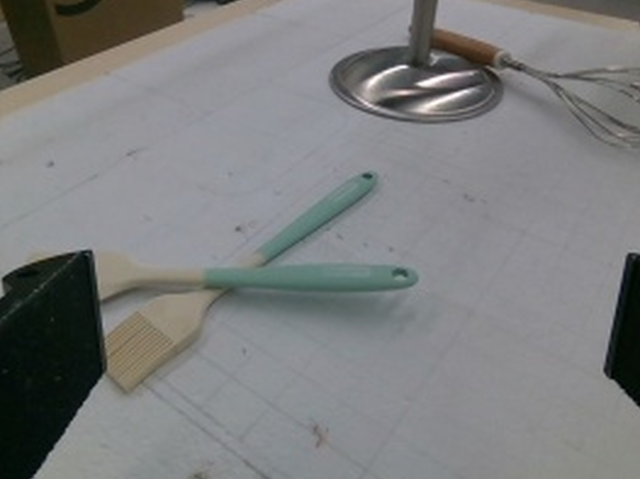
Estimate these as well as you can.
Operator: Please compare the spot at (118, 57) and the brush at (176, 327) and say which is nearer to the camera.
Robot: the brush at (176, 327)
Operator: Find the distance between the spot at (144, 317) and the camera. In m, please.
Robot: 0.250 m
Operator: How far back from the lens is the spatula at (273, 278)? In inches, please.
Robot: 10.4 in
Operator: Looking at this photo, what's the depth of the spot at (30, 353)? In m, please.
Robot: 0.070 m
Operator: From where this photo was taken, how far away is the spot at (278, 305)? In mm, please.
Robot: 268 mm
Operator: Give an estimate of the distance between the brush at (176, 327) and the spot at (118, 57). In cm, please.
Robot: 35.5 cm
